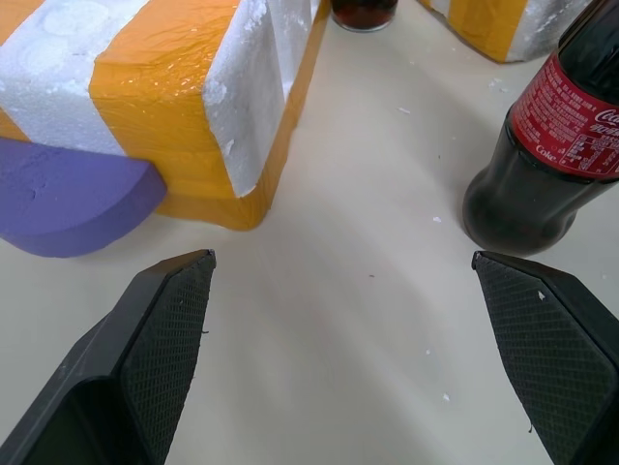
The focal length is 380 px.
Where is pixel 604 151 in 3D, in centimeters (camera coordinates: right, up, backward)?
(10.4, 2.9, -13.3)

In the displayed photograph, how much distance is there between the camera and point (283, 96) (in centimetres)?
23.2

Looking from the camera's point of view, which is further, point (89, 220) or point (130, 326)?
point (89, 220)

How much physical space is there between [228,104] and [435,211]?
0.442ft

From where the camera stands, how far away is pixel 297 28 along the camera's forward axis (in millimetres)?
242

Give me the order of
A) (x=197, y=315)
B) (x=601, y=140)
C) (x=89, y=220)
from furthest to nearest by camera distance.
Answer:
(x=89, y=220)
(x=601, y=140)
(x=197, y=315)

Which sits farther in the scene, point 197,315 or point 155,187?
point 155,187

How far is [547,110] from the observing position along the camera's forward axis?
0.454 ft

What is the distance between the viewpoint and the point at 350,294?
0.205 m

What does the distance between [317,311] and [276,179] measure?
0.284 feet

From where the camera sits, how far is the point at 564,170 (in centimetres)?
14.6

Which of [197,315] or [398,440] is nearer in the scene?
[197,315]

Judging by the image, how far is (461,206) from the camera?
0.752 feet

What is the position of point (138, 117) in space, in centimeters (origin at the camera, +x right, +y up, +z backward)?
(-7.1, 4.9, -16.0)

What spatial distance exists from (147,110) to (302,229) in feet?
0.343

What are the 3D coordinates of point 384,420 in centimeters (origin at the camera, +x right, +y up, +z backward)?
(3.5, -8.6, -17.5)

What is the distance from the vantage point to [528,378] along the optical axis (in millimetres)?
78

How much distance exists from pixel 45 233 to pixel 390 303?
0.170 meters

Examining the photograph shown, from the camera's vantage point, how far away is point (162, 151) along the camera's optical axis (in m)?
0.176

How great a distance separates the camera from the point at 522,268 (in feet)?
0.267

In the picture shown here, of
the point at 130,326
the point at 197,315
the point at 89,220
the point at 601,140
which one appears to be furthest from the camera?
the point at 89,220

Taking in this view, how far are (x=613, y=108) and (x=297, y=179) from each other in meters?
0.161

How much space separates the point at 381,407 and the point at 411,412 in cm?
1.4
